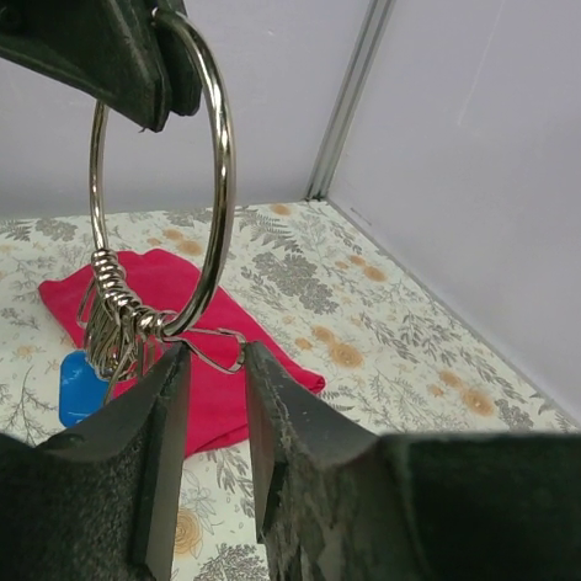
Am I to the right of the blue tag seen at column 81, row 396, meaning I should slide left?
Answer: yes
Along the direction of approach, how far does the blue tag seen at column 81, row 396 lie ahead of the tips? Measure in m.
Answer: 0.012 m
